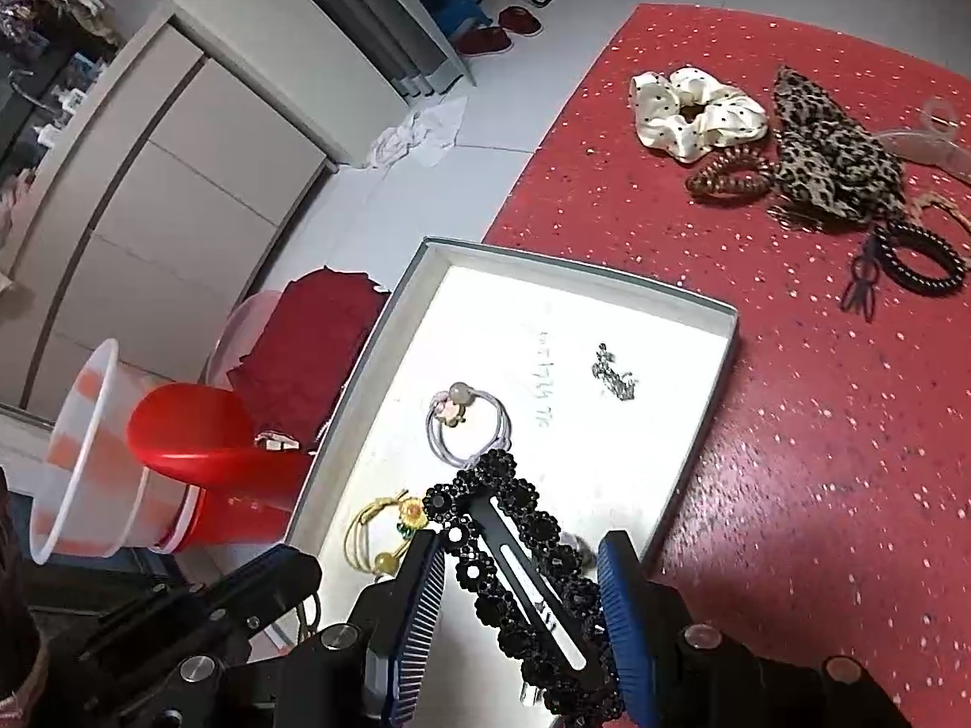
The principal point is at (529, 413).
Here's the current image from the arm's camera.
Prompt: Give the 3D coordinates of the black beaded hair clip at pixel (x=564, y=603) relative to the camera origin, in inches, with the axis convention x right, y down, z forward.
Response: [0.5, 1.8, 4.6]

